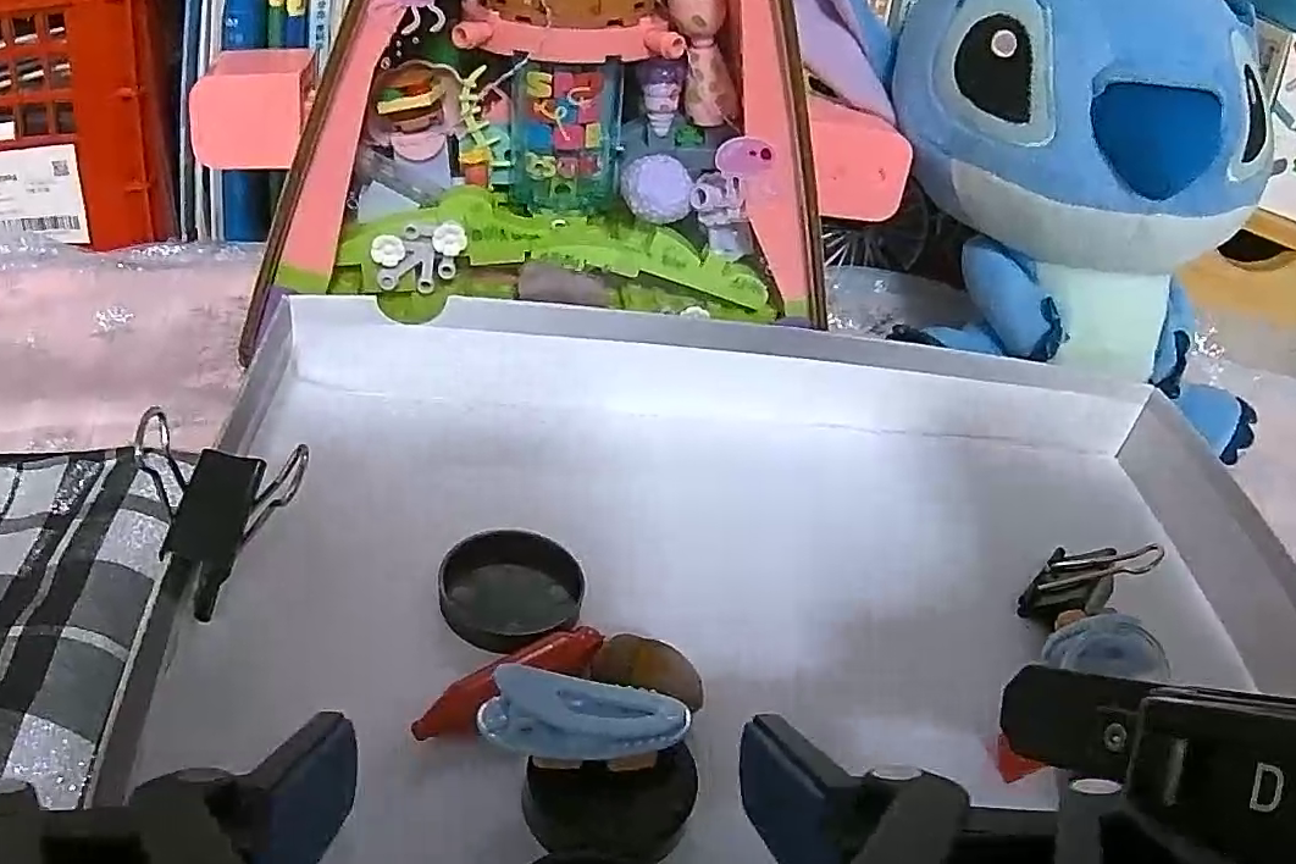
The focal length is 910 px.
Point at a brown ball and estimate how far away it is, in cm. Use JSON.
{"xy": [644, 664], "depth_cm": 18.2}
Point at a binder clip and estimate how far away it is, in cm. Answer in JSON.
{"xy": [225, 504], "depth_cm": 18.0}
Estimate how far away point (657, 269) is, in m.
0.257
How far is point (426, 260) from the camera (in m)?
0.252
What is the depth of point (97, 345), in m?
0.266
